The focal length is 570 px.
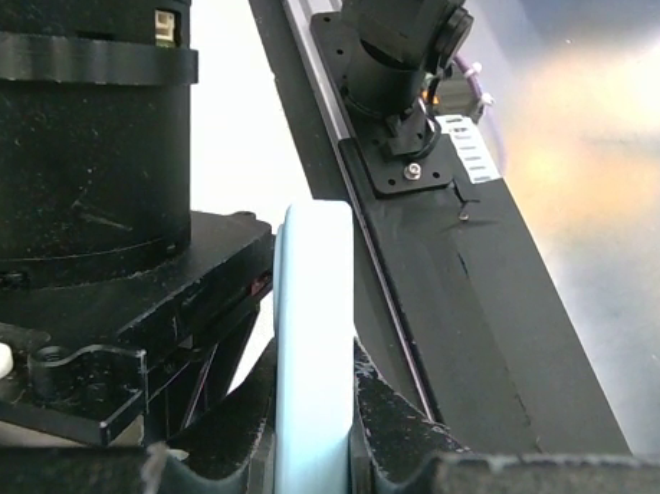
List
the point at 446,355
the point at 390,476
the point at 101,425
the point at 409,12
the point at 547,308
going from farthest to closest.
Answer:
the point at 547,308 > the point at 446,355 > the point at 409,12 > the point at 101,425 > the point at 390,476

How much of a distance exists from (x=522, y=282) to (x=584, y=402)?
0.332ft

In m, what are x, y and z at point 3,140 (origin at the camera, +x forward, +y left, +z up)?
(0.085, 0.049, 0.016)

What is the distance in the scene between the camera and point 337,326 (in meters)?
0.087

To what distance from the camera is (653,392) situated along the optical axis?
430 mm

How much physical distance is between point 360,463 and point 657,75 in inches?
26.31

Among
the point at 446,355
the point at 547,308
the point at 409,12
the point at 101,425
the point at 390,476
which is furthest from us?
the point at 547,308

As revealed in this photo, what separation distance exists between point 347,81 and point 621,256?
0.917 feet

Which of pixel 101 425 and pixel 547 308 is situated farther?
pixel 547 308

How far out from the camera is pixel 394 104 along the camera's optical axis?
1.530 feet

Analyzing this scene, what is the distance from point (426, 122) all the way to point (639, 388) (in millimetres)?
274

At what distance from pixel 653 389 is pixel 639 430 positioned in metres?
0.038

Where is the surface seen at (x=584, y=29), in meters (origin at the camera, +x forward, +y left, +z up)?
(0.621, -0.273, 0.233)

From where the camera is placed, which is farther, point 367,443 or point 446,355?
point 446,355

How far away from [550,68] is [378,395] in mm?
564

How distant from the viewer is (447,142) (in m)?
0.494

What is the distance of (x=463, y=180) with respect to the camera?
1.585 feet

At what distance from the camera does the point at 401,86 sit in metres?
0.449

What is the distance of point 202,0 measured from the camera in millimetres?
524

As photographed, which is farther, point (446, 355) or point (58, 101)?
point (446, 355)

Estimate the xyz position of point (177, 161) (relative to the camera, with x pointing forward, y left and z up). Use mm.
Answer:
(110, 30, 17)

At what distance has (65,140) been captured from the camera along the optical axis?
88mm

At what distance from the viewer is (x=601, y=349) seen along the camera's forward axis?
0.438m
